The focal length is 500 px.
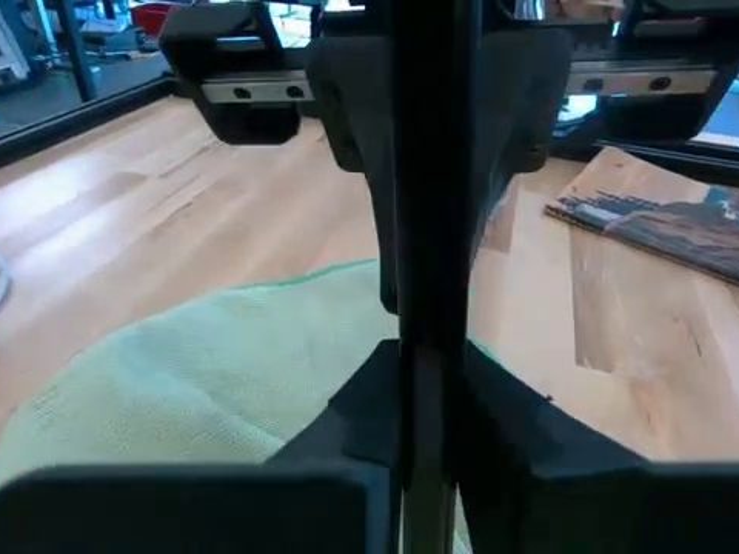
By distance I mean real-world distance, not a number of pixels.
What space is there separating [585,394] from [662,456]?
4.6 centimetres

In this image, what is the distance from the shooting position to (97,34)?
367.7cm

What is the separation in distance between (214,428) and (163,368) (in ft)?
0.171

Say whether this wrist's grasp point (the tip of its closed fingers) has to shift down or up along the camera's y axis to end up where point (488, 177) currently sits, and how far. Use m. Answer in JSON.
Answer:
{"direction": "up", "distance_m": 0.048}

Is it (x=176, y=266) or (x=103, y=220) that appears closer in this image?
(x=176, y=266)

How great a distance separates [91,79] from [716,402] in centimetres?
361.5

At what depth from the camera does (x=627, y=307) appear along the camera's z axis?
0.331m

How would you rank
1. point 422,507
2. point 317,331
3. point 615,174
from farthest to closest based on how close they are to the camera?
1. point 615,174
2. point 317,331
3. point 422,507

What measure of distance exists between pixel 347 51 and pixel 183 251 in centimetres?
25.4

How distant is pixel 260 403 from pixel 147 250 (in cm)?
17.1

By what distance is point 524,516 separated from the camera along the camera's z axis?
0.062 metres

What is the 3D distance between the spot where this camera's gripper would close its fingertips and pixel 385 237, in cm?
4.2

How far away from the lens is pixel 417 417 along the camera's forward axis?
81 mm

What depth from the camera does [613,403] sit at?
0.263 meters

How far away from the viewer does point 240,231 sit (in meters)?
0.385

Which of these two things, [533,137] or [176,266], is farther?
[176,266]

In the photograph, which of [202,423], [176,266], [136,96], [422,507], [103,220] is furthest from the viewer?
[136,96]

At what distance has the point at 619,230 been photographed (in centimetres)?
40.4

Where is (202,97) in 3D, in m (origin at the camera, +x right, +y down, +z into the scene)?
(-0.062, -0.067, 0.188)

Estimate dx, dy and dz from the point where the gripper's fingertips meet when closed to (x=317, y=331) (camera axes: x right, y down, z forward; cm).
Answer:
(-4.3, 1.3, 19.0)

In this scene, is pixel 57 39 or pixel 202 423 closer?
pixel 202 423

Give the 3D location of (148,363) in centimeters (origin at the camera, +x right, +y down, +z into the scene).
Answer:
(-11.9, 4.7, 26.9)

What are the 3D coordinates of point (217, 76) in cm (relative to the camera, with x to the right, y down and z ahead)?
(-5.5, -7.2, 18.1)

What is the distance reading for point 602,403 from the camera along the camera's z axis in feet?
0.861

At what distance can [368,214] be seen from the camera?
16.51 inches

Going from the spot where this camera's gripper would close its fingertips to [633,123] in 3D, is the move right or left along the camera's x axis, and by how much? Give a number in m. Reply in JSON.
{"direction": "right", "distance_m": 0.085}

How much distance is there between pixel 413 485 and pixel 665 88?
152mm
